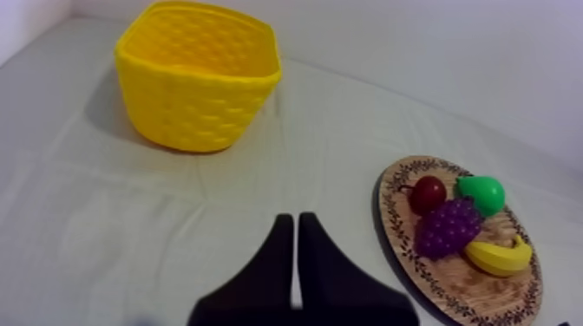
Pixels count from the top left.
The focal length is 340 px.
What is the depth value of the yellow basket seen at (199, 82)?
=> Seen from the camera, the yellow basket seen at (199, 82) lies at a depth of 32.2 cm.
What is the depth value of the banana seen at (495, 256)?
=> Seen from the camera, the banana seen at (495, 256) lies at a depth of 38.4 cm.
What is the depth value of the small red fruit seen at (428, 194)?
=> Seen from the camera, the small red fruit seen at (428, 194) lies at a depth of 43.8 cm.
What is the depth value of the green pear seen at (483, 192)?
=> Seen from the camera, the green pear seen at (483, 192) lies at a depth of 46.3 cm.
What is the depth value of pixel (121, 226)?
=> Seen from the camera, pixel (121, 226) lies at a depth of 30.3 cm.
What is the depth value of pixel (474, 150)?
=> Seen from the camera, pixel (474, 150) lies at a depth of 66.9 cm.
